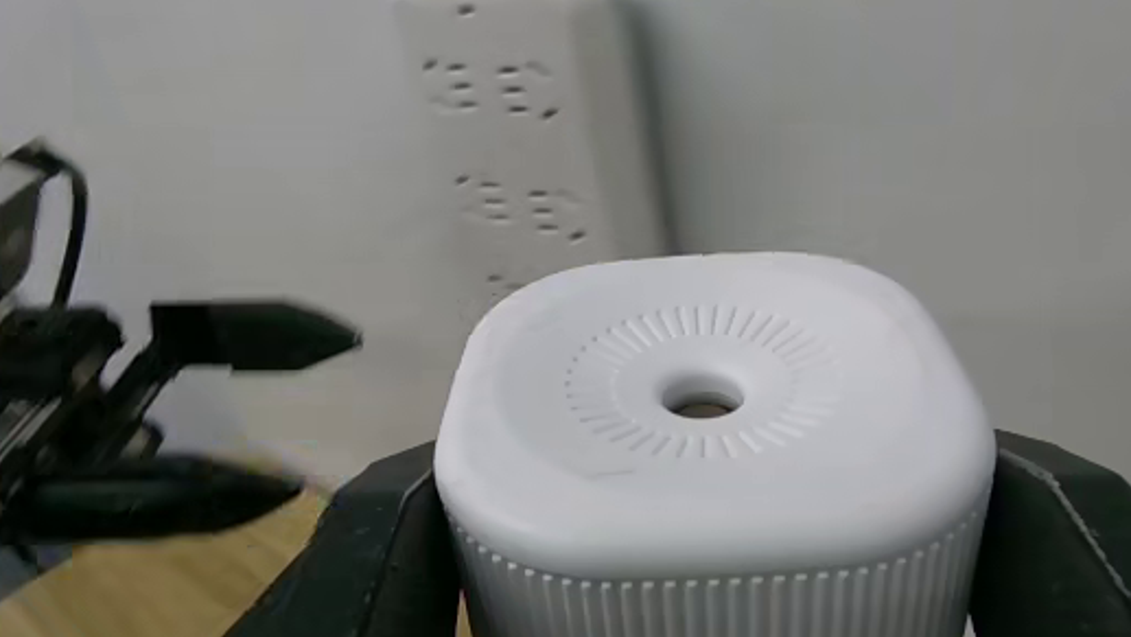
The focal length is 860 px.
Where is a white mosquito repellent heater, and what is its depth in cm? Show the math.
Location: (716, 462)
Opposite edges: (456, 535), (978, 535)
Apparent span = 978 − 456 = 522 px
Physical span ≈ 4.7 cm
Depth = focal length × physical span / apparent span = 860 × 4.7 / 522 = 7.7 cm
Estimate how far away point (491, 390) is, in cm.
9.0
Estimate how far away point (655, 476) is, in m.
0.076
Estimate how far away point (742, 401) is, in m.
0.088
